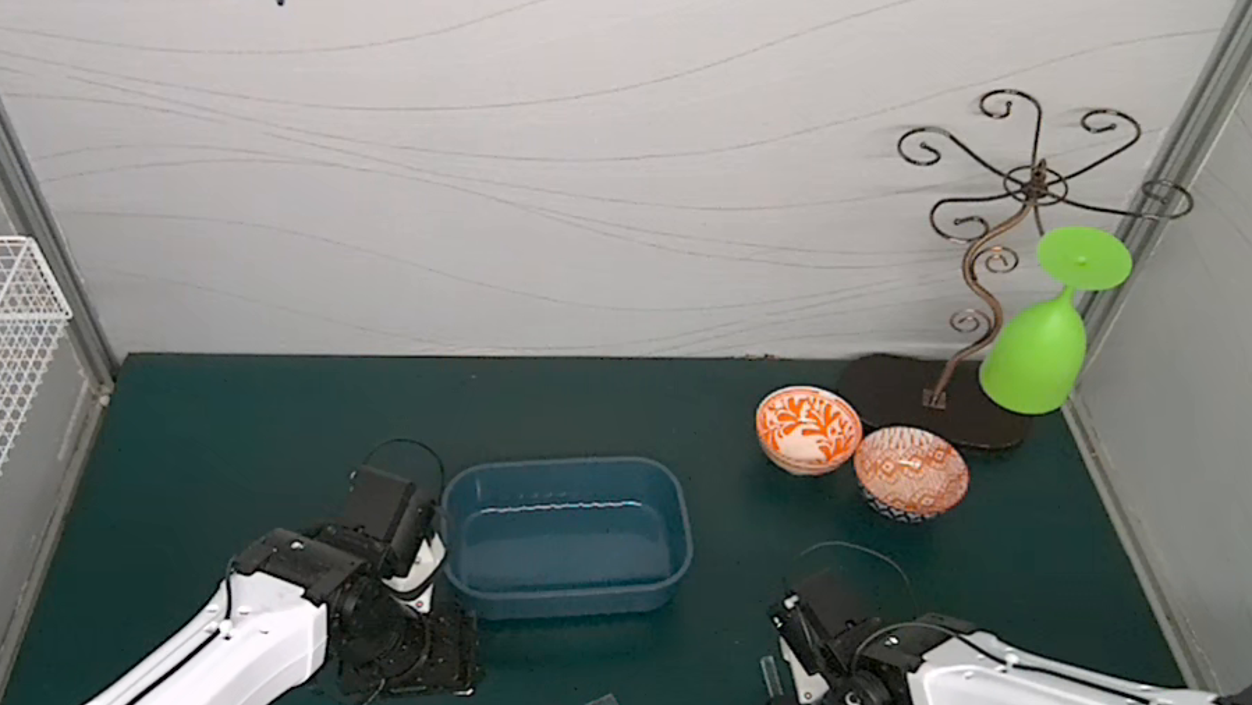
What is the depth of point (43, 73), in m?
0.973
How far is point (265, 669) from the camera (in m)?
0.562
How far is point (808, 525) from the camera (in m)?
1.116
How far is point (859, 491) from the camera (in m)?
1.078
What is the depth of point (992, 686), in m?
0.602
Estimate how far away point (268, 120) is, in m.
1.023
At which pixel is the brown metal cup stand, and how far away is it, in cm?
(949, 401), 117.1 cm
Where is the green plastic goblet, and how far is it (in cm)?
(1029, 362), 91.9 cm
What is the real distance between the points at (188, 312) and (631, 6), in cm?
62.0
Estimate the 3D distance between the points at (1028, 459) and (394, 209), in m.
0.760
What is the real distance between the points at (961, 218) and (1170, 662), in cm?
48.5
